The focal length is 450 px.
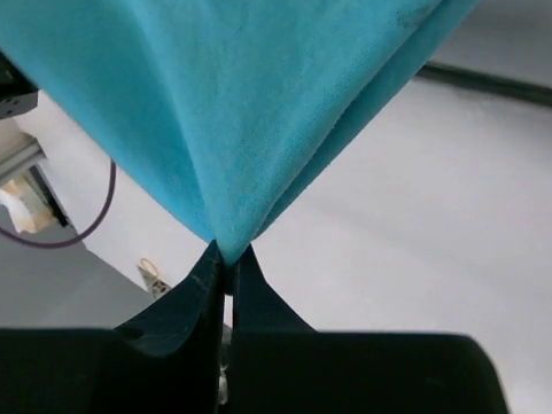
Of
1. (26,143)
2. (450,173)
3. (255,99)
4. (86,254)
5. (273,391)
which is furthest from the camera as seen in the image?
(86,254)

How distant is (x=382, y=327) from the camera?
0.441 metres

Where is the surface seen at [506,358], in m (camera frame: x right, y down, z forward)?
(0.178, 0.117, 0.362)

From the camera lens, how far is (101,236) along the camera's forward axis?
862 mm

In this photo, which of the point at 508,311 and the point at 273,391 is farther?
the point at 508,311

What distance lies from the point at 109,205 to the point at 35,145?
18.2 cm

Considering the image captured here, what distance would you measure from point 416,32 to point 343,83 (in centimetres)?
3.1

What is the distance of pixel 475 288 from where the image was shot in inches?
13.10

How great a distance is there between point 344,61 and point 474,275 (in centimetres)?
24.3

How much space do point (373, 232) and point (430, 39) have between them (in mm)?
229

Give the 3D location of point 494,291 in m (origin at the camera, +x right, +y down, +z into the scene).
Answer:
(0.152, 0.059, 0.324)

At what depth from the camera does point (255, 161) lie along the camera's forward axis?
5.12 inches

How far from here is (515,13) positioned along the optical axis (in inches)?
8.23

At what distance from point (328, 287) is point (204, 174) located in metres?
0.342

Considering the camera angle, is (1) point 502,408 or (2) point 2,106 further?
(2) point 2,106

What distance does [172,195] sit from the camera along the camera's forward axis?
0.140m

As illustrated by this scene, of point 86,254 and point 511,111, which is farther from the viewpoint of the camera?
point 86,254

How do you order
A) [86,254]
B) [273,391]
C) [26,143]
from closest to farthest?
[273,391], [26,143], [86,254]

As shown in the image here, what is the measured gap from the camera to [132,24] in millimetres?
169

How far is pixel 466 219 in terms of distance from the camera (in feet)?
0.976

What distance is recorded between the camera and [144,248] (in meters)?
0.741

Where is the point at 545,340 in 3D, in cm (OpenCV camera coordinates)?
(18.7, 9.2, 32.5)

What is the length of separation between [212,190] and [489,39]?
173 mm
